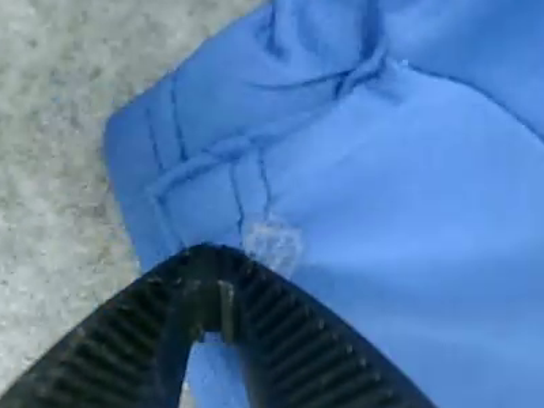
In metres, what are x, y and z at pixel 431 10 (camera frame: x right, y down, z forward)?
(0.024, -0.029, 0.092)

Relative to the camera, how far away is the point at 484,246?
11.5 centimetres

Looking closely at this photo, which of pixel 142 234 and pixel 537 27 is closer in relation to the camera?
pixel 537 27

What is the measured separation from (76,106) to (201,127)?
23 mm

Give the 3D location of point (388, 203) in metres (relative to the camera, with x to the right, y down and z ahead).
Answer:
(0.021, 0.000, 0.111)

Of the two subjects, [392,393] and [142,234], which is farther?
[142,234]

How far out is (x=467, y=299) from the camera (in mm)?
122

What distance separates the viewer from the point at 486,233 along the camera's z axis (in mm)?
113

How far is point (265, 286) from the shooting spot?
11.5 centimetres

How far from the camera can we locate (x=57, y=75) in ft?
0.347

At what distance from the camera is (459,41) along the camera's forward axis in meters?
0.094

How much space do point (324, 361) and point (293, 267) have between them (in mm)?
25

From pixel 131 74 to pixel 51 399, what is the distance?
5.3cm

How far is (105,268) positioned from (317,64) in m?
0.063

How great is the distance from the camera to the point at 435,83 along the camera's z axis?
9.9 cm

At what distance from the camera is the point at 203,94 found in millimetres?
104

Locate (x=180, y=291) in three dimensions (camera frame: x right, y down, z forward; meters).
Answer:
(-0.017, 0.016, 0.114)

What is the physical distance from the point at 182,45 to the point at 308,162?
0.029 m

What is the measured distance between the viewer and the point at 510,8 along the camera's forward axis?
93mm

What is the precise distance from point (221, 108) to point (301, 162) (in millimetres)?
17
